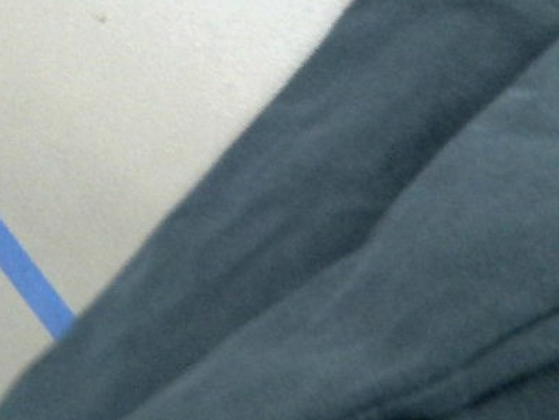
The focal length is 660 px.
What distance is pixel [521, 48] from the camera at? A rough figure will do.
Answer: roughly 0.19 m
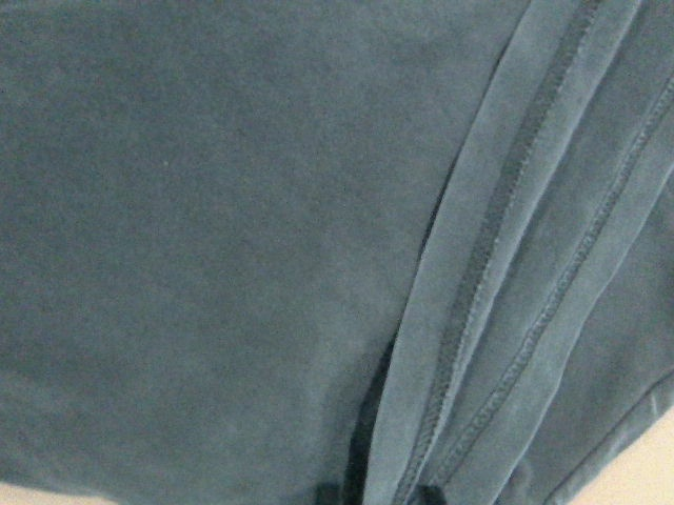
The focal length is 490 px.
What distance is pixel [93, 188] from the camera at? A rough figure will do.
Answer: roughly 0.14 m
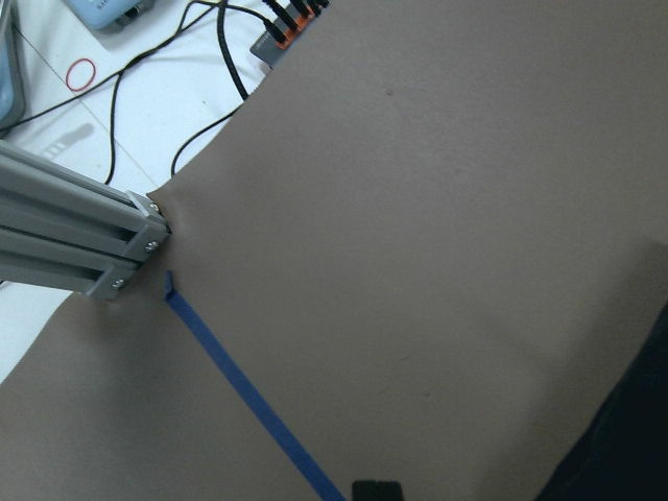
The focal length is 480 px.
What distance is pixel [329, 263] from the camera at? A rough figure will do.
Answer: roughly 0.28 m
